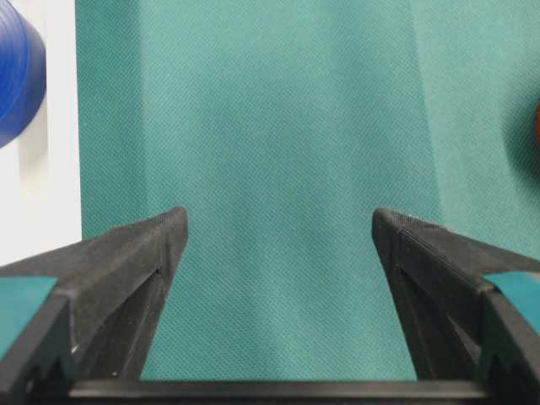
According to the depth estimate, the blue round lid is 219 millimetres from the camera.
